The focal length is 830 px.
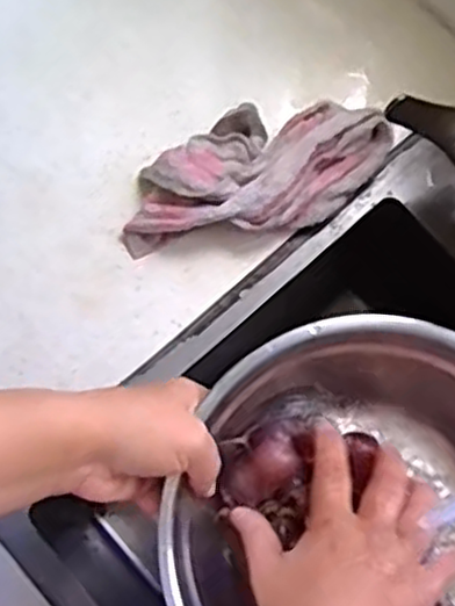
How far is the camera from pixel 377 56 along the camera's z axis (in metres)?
0.69

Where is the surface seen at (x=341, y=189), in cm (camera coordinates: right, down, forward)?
(8.4, -8.4, 61.8)

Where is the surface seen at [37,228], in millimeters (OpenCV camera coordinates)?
(-144, -56, 623)

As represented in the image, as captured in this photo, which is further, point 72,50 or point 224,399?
point 72,50

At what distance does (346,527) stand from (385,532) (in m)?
0.02

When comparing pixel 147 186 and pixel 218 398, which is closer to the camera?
pixel 218 398

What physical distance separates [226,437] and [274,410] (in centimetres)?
4.0

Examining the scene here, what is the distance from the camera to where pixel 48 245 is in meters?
0.62

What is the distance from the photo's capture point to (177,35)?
0.67 m

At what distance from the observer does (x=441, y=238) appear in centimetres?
63.4

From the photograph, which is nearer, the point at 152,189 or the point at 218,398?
the point at 218,398

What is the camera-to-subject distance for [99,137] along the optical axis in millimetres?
641

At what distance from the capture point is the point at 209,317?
611mm

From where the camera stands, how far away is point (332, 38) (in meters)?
0.69

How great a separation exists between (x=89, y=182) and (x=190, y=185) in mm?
92

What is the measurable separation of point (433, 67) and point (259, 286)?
243 mm

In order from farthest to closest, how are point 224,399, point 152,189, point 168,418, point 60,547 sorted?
point 60,547 → point 152,189 → point 224,399 → point 168,418

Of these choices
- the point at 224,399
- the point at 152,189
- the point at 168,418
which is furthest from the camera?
the point at 152,189

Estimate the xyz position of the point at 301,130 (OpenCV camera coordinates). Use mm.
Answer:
(55, -129, 623)

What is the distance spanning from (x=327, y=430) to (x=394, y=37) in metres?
0.34

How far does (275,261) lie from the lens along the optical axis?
0.62m

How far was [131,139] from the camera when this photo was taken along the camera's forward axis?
63.9 centimetres

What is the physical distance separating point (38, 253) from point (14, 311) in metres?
0.05
